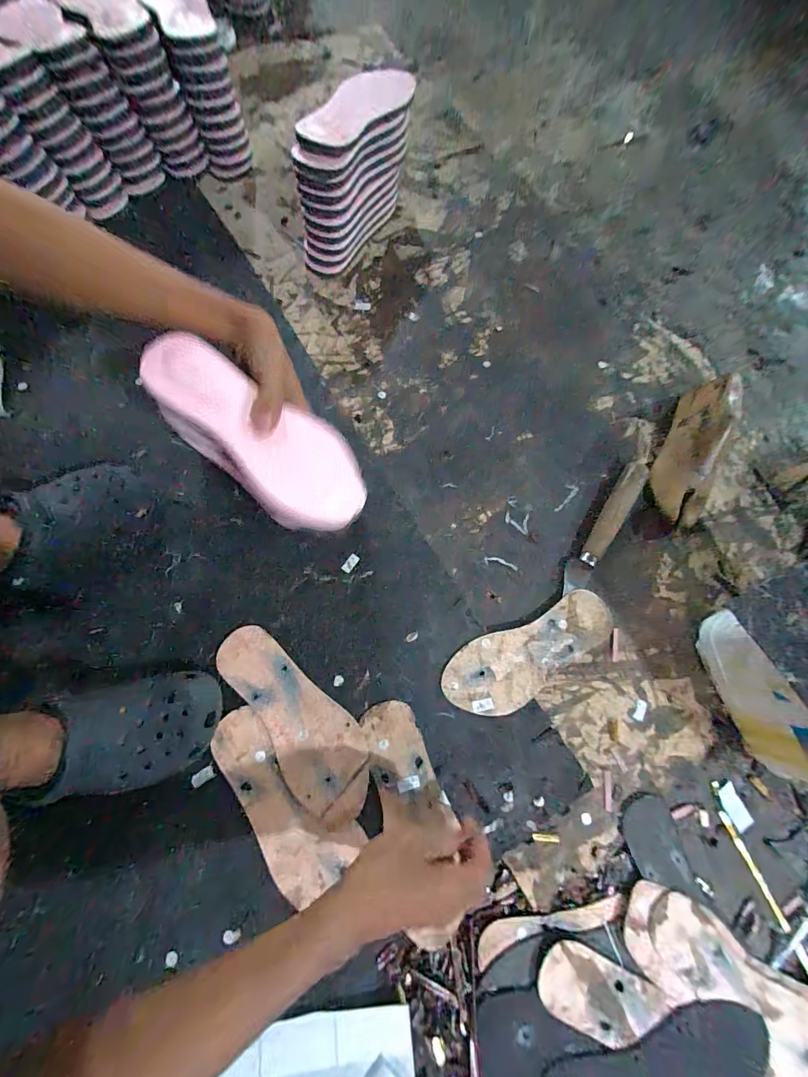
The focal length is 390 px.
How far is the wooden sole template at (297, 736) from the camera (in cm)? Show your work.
Endpoints: (240, 627), (355, 820)
True size ≈ 25.7 cm
Size in pixels = √((355 − 240)² + (820 − 627)²) = 225 px
Depth = focal length × true size ÷ size in pixels = 390 × 25.7 ÷ 225 = 44.5 cm
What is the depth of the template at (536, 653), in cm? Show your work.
Endpoints: (445, 697), (611, 614)
True size ≈ 22.9 cm
Size in pixels = √((611 − 445)² + (697 − 614)²) = 186 px
Depth = focal length × true size ÷ size in pixels = 390 × 22.9 ÷ 186 = 48.0 cm
